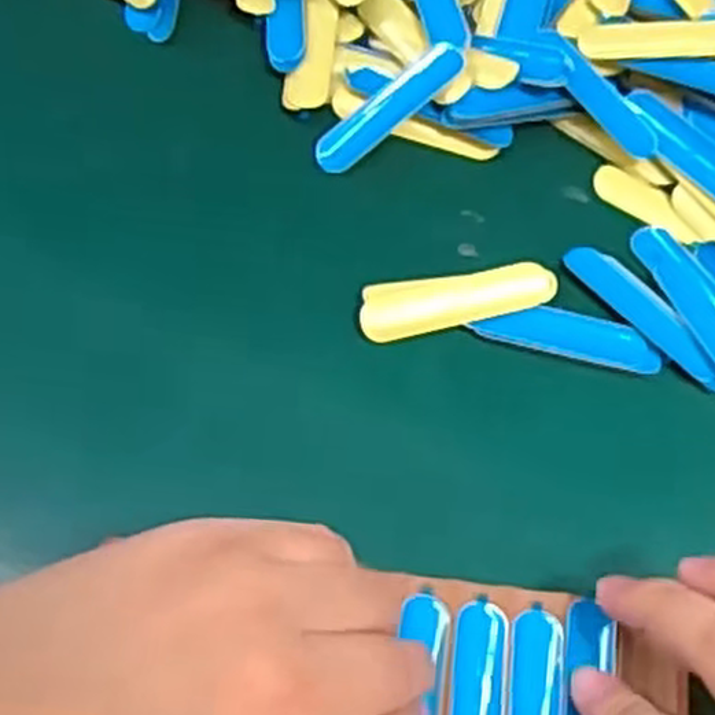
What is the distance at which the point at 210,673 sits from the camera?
191 millimetres

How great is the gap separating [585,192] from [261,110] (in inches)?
4.69

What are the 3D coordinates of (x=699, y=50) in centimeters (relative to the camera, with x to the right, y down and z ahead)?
(11.8, -10.5, 36.8)

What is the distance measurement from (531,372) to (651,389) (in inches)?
1.52

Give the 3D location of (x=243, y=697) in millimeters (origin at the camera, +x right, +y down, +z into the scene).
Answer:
(-22, 66, 188)

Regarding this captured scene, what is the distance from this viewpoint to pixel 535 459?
32.3cm

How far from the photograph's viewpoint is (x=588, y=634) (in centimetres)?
28.2

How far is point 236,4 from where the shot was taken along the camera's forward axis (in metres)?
0.39

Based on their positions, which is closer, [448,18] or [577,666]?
[577,666]

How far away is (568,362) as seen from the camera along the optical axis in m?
0.33

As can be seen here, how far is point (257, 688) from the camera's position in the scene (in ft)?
0.62

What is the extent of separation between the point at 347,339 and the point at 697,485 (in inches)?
4.74

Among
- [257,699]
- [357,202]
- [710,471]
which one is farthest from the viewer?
[357,202]

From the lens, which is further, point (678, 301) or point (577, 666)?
point (678, 301)

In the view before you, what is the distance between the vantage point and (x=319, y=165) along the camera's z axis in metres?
0.36

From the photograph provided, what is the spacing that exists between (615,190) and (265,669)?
0.24 meters

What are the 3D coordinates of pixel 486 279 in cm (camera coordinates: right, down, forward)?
(4.2, -2.5, 34.0)

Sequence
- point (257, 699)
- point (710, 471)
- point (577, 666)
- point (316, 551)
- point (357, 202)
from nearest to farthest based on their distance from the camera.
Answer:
point (257, 699)
point (316, 551)
point (577, 666)
point (710, 471)
point (357, 202)

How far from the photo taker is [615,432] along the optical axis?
327 millimetres

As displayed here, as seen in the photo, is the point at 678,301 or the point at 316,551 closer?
the point at 316,551

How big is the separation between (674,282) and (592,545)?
9.6cm

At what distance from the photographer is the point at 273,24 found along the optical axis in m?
0.38

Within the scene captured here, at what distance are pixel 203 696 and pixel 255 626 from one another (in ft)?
0.06
